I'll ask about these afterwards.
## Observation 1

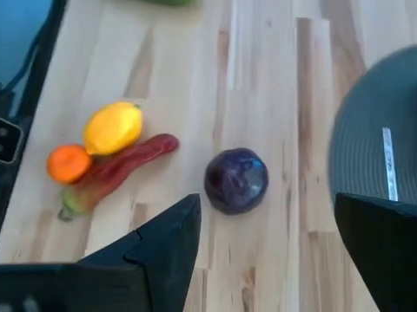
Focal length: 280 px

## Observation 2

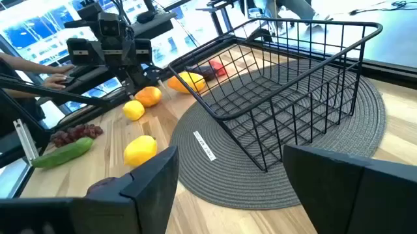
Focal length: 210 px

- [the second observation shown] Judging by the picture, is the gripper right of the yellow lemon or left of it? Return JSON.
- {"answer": "right"}
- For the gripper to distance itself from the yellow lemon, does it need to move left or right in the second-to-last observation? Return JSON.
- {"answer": "right"}
